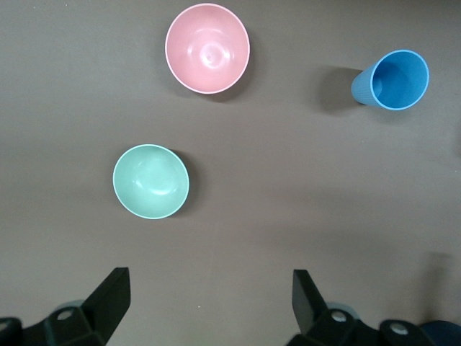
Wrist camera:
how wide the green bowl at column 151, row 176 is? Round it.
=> 0.13 m.
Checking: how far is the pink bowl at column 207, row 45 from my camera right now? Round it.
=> 0.48 m.
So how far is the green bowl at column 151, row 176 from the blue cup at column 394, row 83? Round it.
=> 0.46 m.
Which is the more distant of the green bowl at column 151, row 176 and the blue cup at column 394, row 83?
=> The green bowl.
